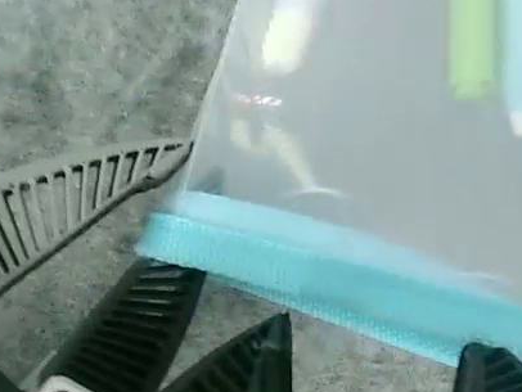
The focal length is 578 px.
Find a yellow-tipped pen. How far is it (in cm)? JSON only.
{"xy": [292, 19], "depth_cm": 21.3}
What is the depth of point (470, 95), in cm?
22.2
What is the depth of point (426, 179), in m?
0.23
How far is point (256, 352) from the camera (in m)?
0.12
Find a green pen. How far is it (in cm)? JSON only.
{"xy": [473, 13], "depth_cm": 21.7}
